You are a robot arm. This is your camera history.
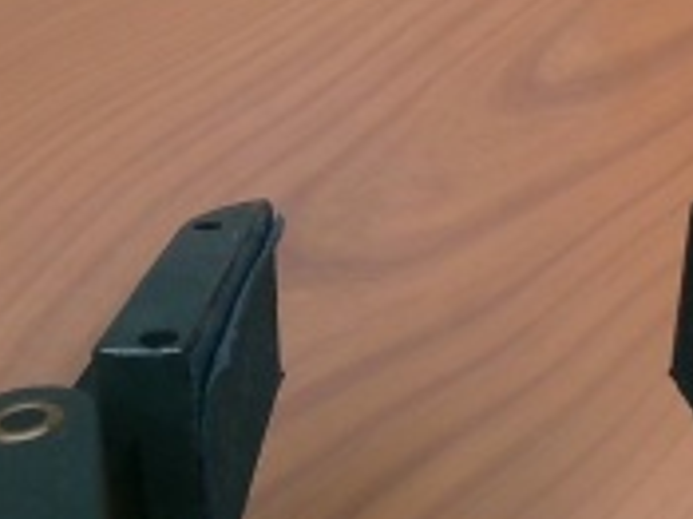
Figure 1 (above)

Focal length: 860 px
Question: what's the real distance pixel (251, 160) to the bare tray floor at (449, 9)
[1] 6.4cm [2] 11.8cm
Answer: 1

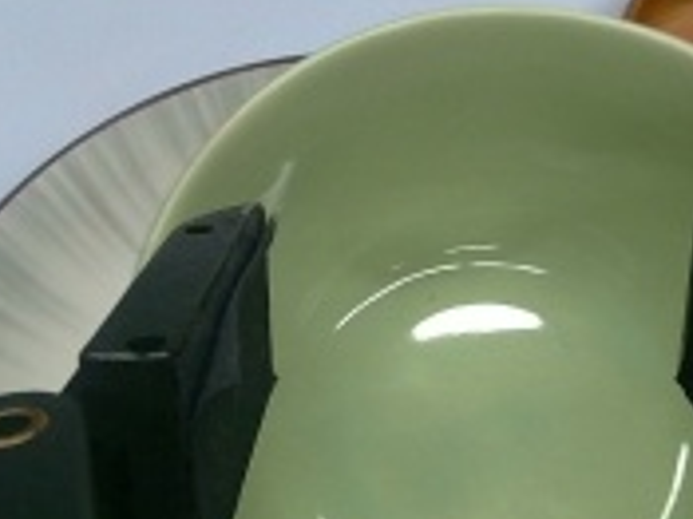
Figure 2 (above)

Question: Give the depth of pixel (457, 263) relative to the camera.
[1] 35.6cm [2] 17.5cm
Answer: 2

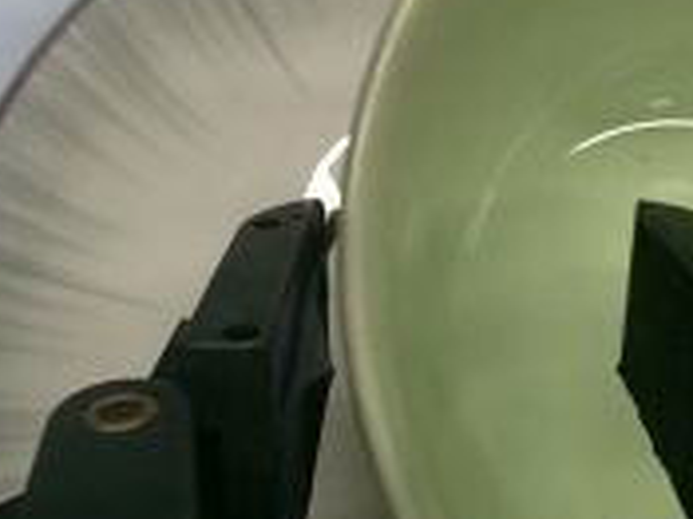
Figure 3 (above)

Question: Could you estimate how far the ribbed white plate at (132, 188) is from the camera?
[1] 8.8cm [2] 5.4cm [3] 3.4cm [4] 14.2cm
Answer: 4

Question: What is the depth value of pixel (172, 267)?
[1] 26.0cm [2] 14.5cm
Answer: 2

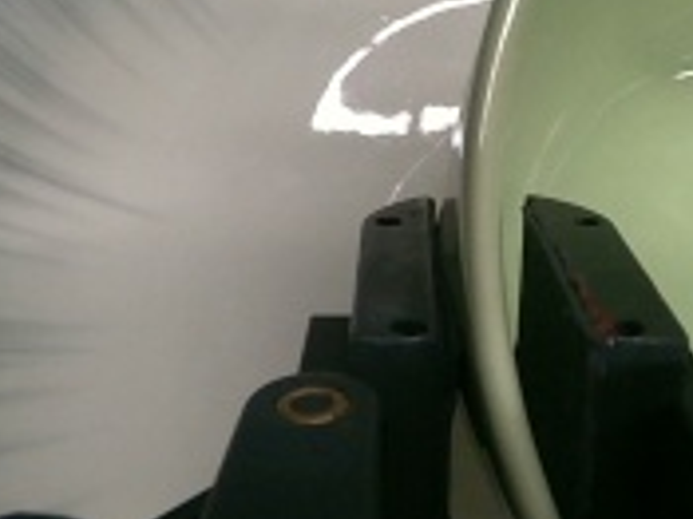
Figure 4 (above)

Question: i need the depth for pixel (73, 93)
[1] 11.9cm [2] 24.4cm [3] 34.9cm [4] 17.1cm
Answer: 1

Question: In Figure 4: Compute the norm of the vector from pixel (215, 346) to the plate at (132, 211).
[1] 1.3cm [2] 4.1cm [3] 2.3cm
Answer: 3

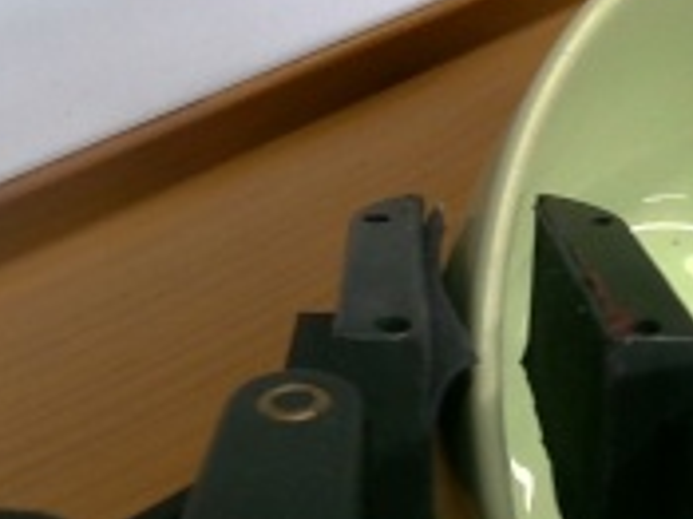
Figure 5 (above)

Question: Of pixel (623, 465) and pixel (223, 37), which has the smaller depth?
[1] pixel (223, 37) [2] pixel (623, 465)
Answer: 2

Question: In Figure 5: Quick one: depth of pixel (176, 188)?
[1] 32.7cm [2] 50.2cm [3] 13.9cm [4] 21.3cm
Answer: 3

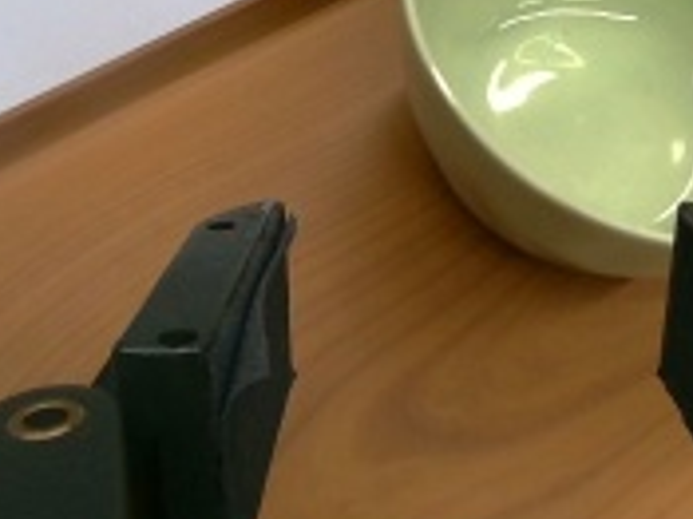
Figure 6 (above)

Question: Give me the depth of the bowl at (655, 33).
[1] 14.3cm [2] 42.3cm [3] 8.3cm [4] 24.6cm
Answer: 4

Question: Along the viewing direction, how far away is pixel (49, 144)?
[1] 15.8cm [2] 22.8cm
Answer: 2

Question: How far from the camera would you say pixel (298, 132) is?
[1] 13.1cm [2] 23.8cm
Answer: 2

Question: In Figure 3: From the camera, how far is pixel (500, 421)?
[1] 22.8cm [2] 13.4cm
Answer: 2

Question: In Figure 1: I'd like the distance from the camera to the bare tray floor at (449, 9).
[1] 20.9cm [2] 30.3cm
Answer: 1

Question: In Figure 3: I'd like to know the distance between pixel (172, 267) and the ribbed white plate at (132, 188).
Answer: 1.5cm

